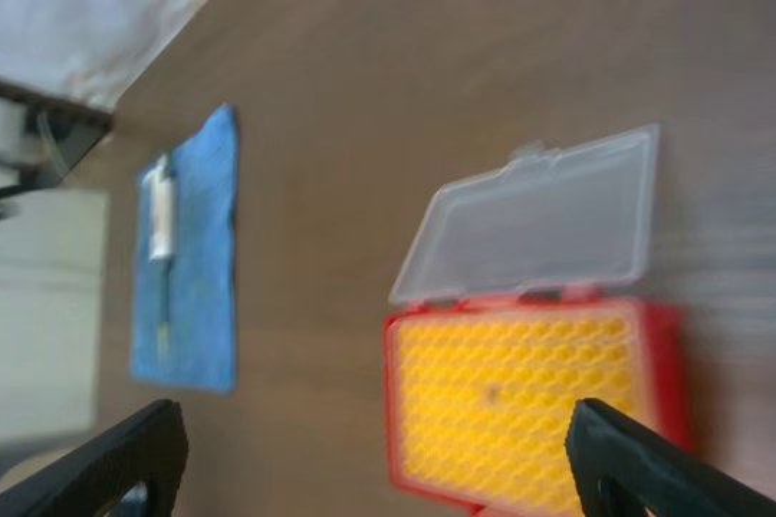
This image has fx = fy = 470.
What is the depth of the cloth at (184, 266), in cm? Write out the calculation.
Physical span ≈ 30.8 cm
Endpoints: (181, 387), (189, 140)
Span in pixels = √((189 - 181)² + (387 - 140)²) = 247 px
Depth = focal length · physical span / span in pixels = 470 · 30.8 / 247 = 58.6 cm
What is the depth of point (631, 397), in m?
0.162
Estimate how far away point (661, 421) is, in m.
0.162
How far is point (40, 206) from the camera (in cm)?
166.5
